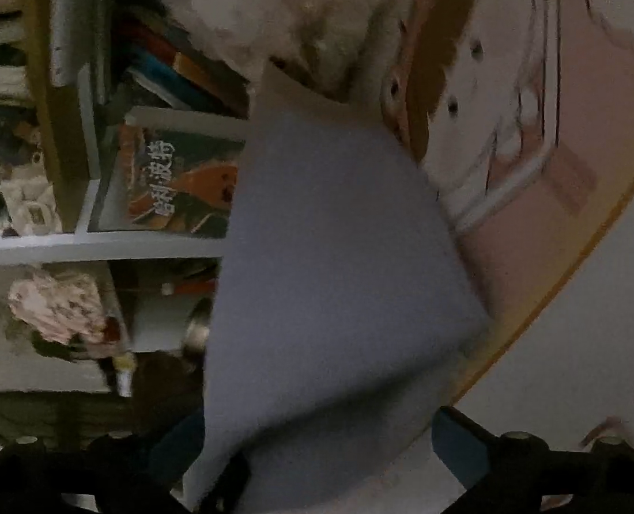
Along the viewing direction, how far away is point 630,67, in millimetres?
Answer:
108 millimetres
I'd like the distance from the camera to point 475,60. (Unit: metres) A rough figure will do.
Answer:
0.20 metres
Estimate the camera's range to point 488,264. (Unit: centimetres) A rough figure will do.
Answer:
19 centimetres
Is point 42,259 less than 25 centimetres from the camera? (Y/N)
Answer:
N
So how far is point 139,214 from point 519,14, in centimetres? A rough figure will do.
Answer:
50 centimetres
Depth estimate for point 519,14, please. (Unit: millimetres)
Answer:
161 millimetres
